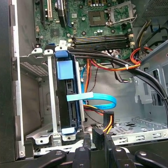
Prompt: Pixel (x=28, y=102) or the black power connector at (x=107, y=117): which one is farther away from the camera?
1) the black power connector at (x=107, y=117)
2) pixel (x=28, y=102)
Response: 2

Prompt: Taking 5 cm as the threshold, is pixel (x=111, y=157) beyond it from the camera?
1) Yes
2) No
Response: 1

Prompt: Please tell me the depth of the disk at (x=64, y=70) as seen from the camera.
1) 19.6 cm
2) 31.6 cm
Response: 1

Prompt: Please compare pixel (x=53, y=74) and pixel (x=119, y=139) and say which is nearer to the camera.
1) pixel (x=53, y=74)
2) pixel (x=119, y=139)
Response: 2

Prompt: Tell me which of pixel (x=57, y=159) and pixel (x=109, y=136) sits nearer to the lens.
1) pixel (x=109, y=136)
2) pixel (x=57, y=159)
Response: 2

